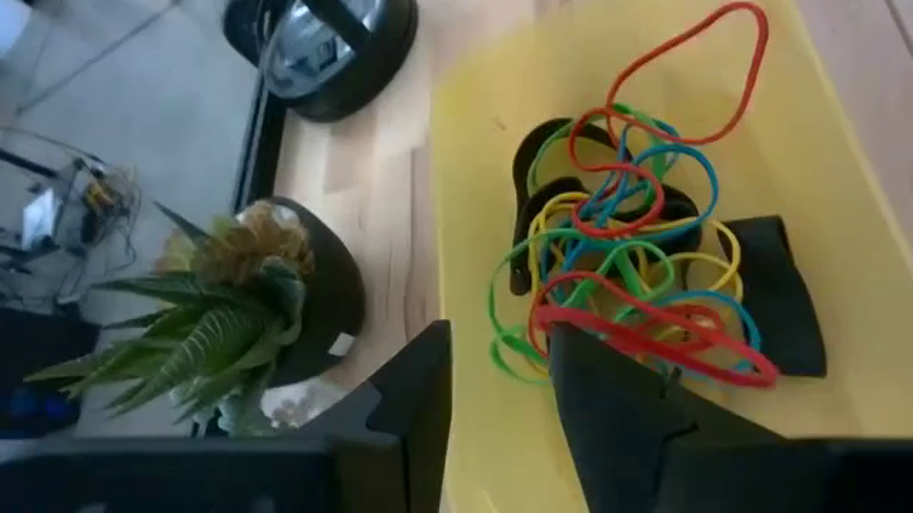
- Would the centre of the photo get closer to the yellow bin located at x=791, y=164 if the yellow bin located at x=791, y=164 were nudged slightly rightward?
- no
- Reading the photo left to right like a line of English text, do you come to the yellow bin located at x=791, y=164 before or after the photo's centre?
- after
